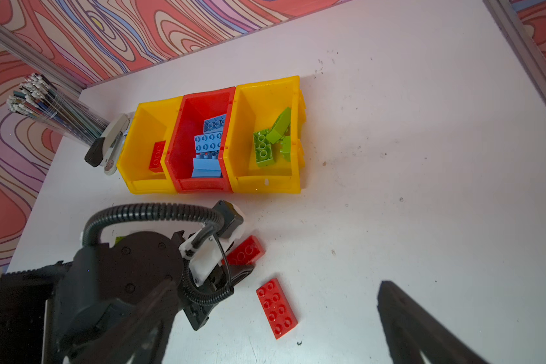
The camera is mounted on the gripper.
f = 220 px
Verify: TCP axis passes within 3.5cm of the yellow bin at column 262, row 99. -> yes
Is the blue brick at column 208, row 141 within a radius of 20cm around the gripper fingertips? -> no
Is the gripper to the left of the red lego at column 281, row 317 in the image? -> yes
